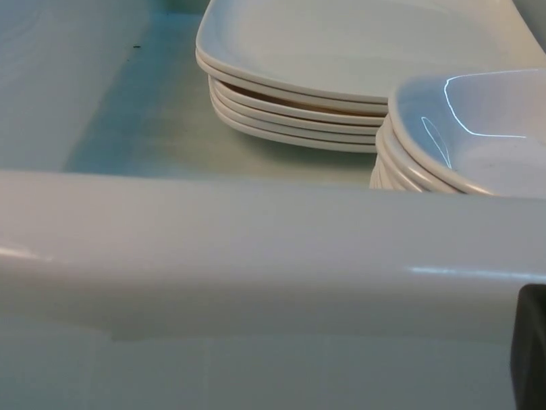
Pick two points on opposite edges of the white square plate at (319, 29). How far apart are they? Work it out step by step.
Physical span: about 24.0 cm
Edge pixels: (203, 18), (538, 43)
Span in the image = sqrt((538 - 203)^2 + (43 - 18)^2) = 336 px
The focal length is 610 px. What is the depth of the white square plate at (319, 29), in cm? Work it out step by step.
Distance = focal length * physical span / span in the image = 610 * 24.0 / 336 = 43.6 cm
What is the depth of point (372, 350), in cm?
12.8
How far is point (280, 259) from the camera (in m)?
0.119
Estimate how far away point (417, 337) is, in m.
0.125
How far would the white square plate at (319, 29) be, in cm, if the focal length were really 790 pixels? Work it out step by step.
Distance = focal length * physical span / span in the image = 790 * 24.0 / 336 = 56.4 cm
